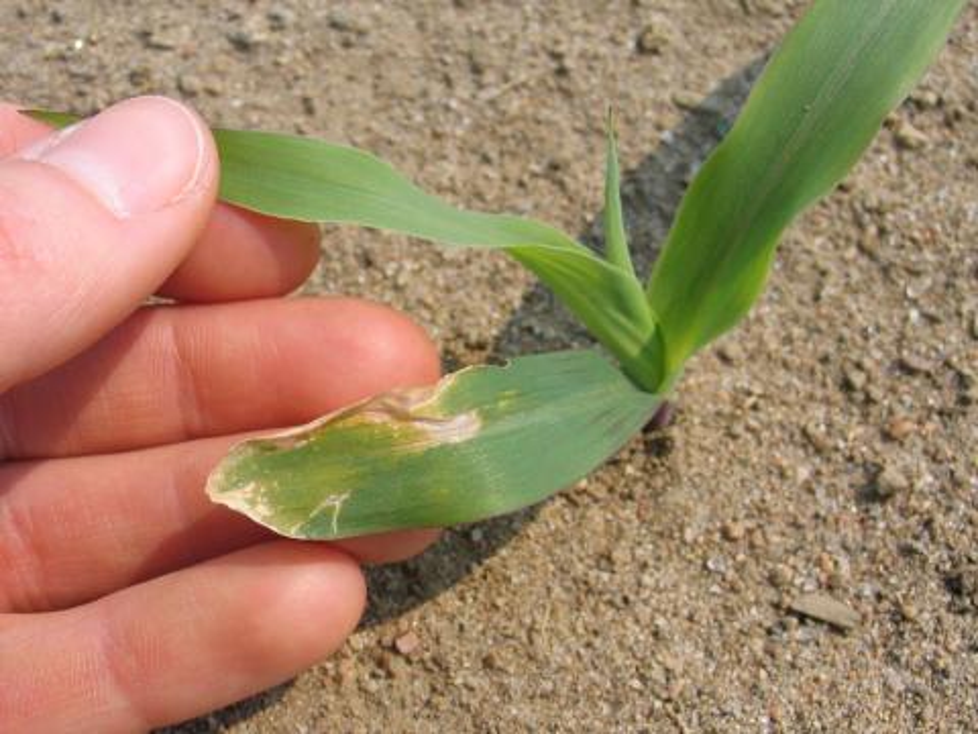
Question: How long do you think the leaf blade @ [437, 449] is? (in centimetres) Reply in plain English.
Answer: Measured end to end, the leaf blade @ [437, 449] is approximately 5.0 cm.

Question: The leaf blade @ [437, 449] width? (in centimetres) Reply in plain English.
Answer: Measured across, the leaf blade @ [437, 449] comes to 1.5 cm.

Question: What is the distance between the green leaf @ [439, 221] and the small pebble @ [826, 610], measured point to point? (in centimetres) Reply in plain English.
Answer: A straight line from the green leaf @ [439, 221] to the small pebble @ [826, 610] would be 6.8 cm long.

